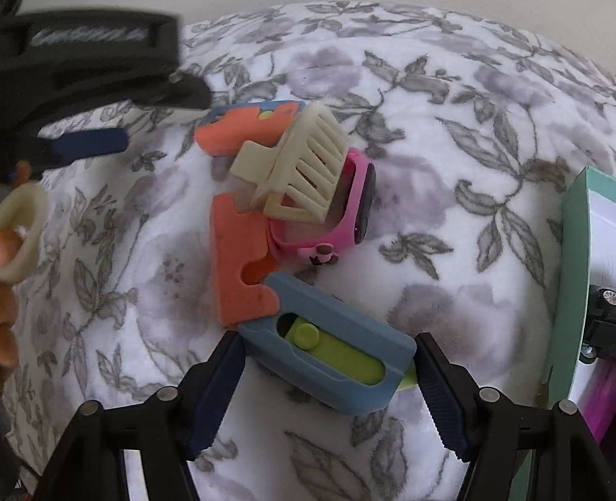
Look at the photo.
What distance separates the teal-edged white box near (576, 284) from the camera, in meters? 0.087 m
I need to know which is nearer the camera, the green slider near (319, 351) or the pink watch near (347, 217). the green slider
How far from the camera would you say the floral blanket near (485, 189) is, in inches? 5.4 in
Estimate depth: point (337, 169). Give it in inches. 5.2 in
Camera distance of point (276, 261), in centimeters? 13.2 cm
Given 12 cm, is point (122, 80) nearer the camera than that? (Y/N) Y
